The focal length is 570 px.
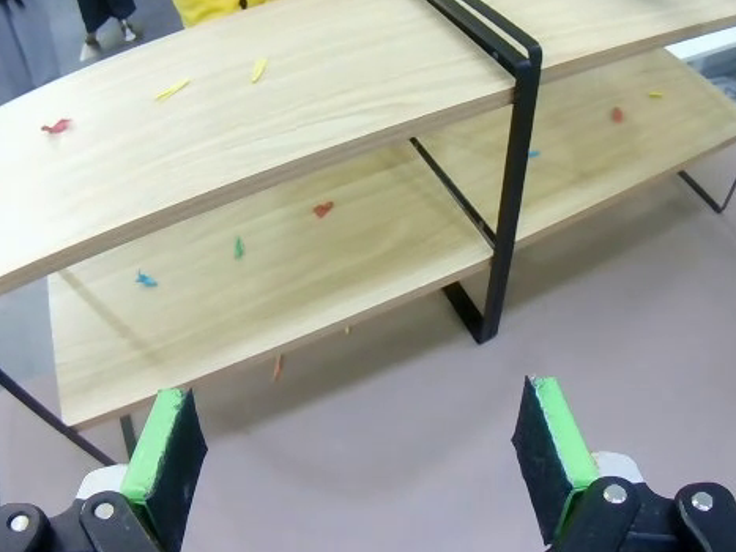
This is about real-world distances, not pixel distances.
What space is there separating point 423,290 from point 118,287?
0.922 feet

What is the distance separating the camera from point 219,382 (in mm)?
616

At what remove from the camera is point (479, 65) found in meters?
0.359

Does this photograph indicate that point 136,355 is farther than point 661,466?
No

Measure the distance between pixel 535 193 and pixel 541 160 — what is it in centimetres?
4.7

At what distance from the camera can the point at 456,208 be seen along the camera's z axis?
52.6 centimetres

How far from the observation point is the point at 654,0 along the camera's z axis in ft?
1.334

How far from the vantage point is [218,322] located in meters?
0.475

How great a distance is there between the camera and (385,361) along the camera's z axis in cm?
61.8

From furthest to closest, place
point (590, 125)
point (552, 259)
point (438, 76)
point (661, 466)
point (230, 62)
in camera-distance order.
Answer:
point (552, 259)
point (590, 125)
point (661, 466)
point (230, 62)
point (438, 76)

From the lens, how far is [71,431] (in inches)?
16.79

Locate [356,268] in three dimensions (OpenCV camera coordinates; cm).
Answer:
(-1.0, -0.6, 49.6)

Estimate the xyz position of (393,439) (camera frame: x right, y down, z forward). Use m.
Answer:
(0.026, 0.166, 0.566)

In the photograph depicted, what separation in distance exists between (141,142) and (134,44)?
9.751 feet

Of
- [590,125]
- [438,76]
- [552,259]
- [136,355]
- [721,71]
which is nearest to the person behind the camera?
[438,76]

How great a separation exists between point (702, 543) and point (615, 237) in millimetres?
670

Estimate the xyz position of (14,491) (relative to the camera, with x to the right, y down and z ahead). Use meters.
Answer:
(-0.402, 0.254, 0.539)

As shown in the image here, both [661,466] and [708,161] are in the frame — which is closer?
[661,466]

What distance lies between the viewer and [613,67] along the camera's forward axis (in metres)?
0.639

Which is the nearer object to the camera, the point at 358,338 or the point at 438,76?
the point at 438,76

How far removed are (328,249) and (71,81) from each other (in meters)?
0.265

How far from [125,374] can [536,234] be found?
0.382 metres

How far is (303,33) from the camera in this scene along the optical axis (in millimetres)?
399
